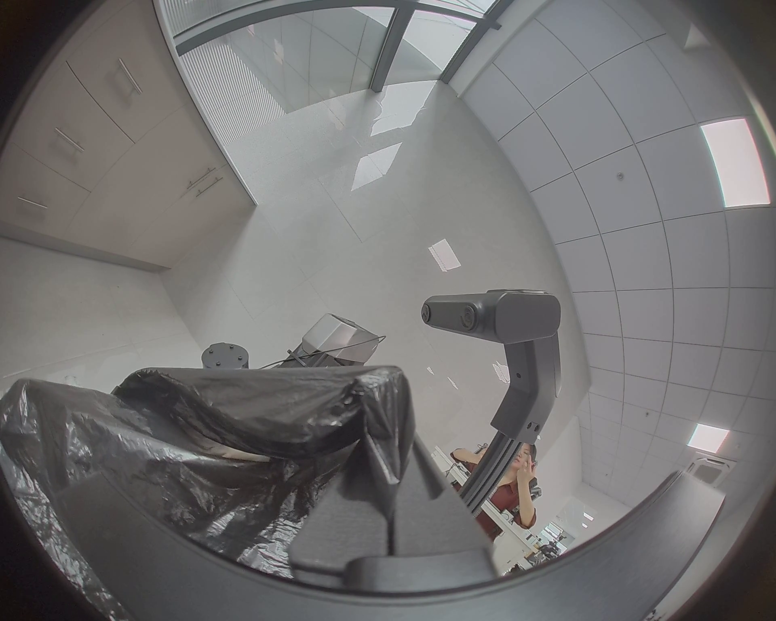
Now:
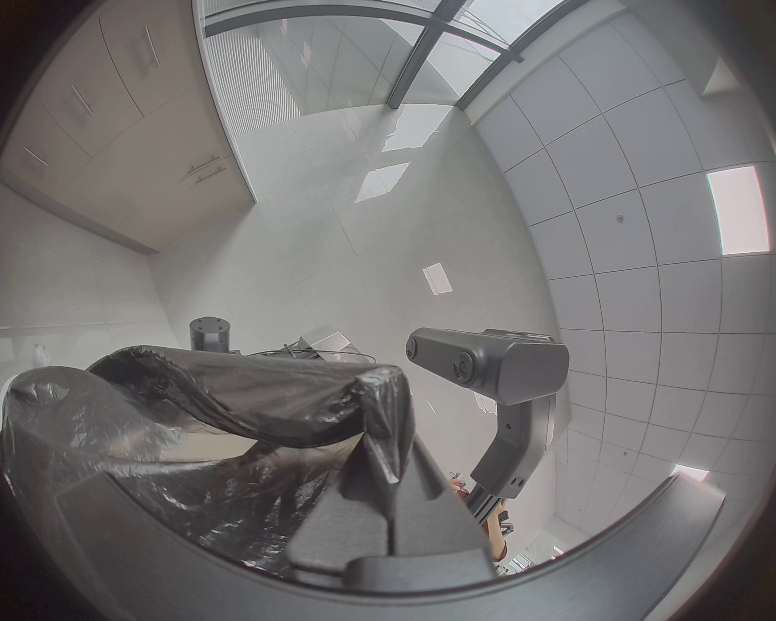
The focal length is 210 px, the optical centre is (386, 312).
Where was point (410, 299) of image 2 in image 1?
[419, 278]
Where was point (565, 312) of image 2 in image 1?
[575, 275]
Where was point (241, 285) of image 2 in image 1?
[254, 286]
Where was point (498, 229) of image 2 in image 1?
[499, 198]
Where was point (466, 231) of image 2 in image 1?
[466, 204]
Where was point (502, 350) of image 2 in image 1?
[495, 299]
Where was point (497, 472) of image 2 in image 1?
[513, 418]
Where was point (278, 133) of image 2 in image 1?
[266, 134]
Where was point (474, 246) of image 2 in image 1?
[477, 218]
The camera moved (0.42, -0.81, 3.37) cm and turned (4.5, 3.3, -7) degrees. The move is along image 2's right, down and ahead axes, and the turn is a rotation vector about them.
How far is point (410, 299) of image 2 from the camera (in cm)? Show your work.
In image 1: (419, 278)
Lens distortion: small
With the camera's turn undone = (419, 278) rotated by (-4.5, -3.3, 7) degrees = (409, 298)
Parallax in x = 409 - 410 = -1 px, too small to triangulate
Depth by eye ~ 134.4 cm
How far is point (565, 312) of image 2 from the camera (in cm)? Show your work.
In image 1: (575, 275)
Lens distortion: too large to triangulate
Depth by eye ~ 183.2 cm
